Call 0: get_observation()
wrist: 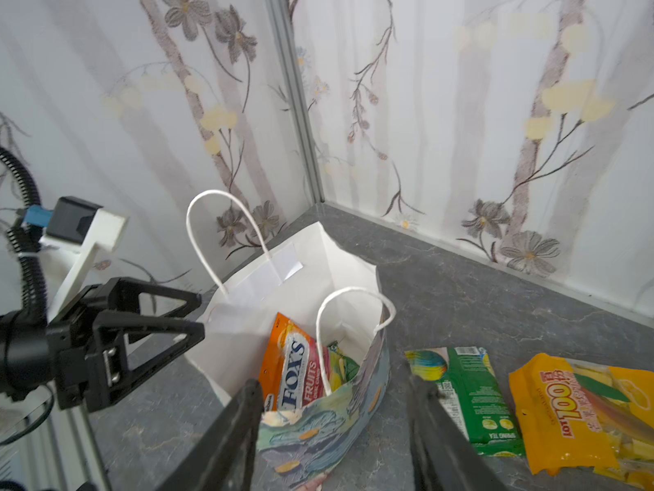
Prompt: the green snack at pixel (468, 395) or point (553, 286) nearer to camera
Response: The green snack at pixel (468, 395).

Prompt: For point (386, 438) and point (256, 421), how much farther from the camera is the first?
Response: Roughly 32.4 centimetres.

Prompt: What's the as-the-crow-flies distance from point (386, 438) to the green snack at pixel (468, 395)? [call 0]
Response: Roughly 13.4 centimetres.

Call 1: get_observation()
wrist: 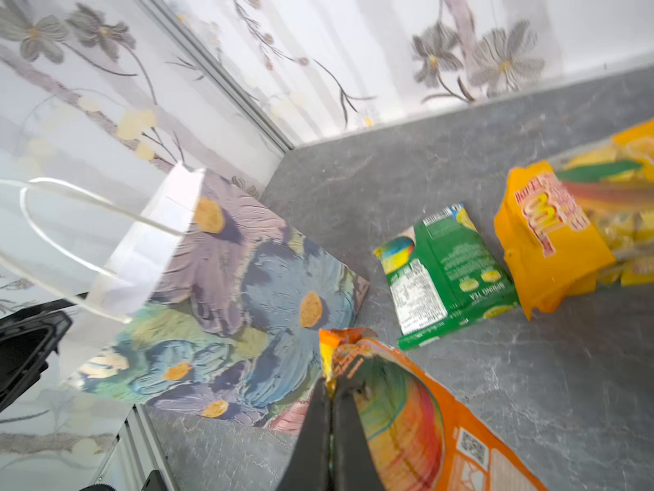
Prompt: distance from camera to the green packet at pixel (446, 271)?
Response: Roughly 31.5 centimetres.

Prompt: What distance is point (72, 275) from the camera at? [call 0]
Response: Roughly 23.4 centimetres.

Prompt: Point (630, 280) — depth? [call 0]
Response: Roughly 47.7 centimetres.

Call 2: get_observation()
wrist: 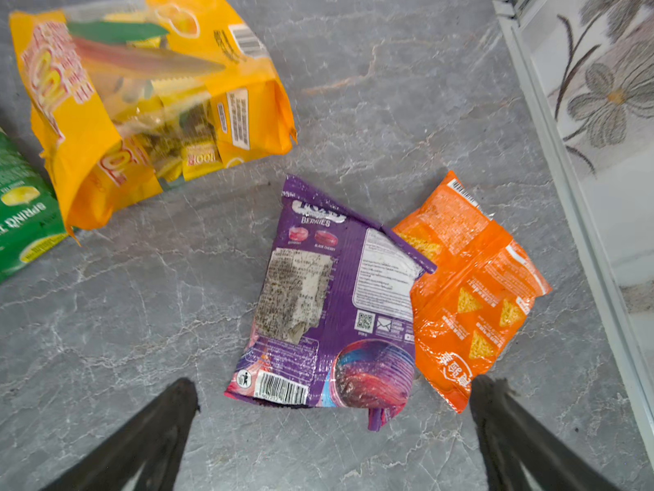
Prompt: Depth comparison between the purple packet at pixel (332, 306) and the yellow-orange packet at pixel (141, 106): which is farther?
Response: The purple packet.

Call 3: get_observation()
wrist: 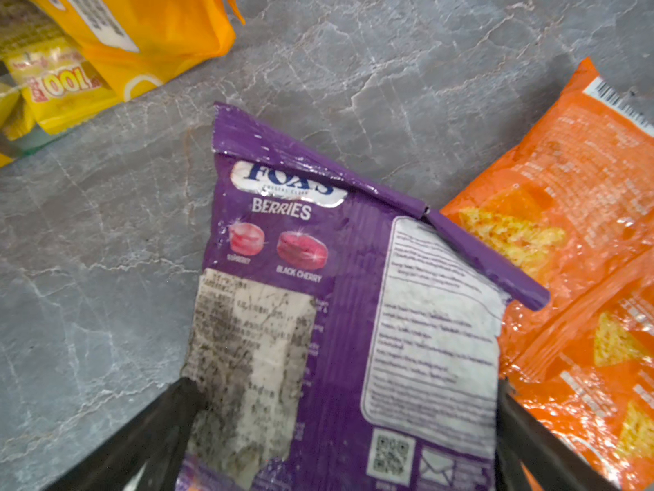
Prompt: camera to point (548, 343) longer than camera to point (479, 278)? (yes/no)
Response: Yes.

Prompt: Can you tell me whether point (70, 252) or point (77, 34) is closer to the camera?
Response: Point (77, 34).

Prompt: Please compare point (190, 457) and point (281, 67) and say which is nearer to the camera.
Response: Point (190, 457).

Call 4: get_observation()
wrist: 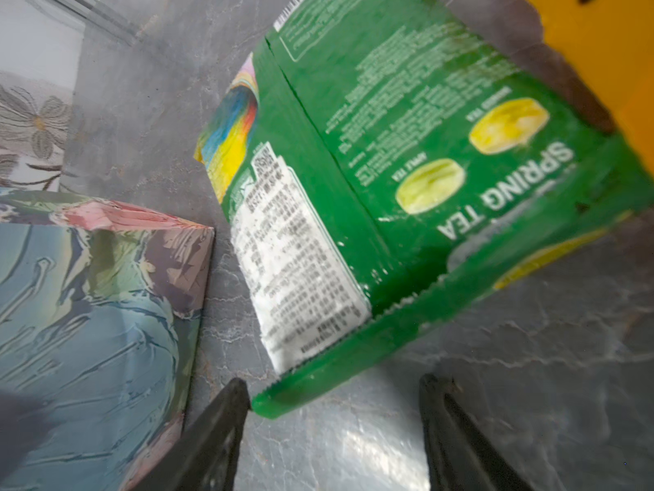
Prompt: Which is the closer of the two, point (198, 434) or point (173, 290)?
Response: Point (198, 434).

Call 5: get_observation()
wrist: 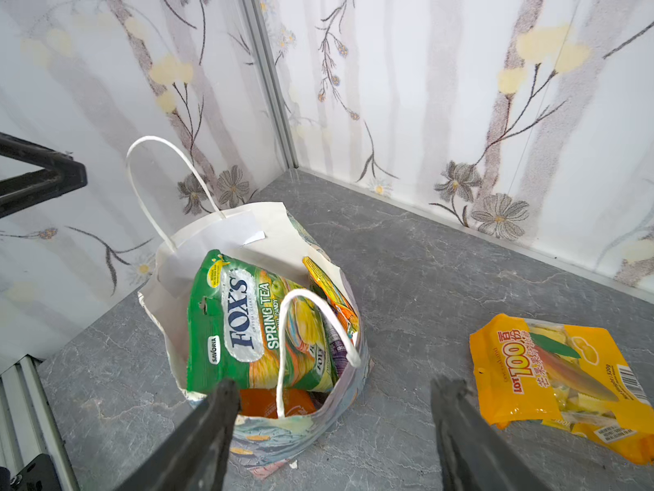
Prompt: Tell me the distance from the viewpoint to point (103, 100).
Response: Roughly 50.1 centimetres.

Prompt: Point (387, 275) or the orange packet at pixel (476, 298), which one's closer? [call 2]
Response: Point (387, 275).

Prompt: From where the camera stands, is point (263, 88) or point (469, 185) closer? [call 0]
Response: Point (469, 185).

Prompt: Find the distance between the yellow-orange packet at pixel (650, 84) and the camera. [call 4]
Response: Roughly 5.1 centimetres.

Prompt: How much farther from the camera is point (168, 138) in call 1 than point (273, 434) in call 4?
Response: 51.8 centimetres.

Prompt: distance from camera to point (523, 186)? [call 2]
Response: Roughly 29.1 centimetres.

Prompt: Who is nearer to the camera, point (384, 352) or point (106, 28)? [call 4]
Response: Point (384, 352).

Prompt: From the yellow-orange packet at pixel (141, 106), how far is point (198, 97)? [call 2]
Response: Roughly 2.9 centimetres.

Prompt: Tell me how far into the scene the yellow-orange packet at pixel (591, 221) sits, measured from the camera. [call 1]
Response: Roughly 20.3 centimetres.

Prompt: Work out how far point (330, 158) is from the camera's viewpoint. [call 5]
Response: Roughly 77.8 centimetres.

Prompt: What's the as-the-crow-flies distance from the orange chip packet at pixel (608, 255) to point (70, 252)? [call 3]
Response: Roughly 22.3 centimetres.

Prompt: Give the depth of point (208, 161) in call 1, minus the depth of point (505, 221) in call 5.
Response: 16.0 centimetres.

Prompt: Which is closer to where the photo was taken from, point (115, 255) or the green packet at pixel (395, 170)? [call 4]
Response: The green packet at pixel (395, 170).

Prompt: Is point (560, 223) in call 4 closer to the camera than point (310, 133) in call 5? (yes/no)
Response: Yes.

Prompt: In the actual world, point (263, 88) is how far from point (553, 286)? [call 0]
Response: Roughly 76.0 centimetres.

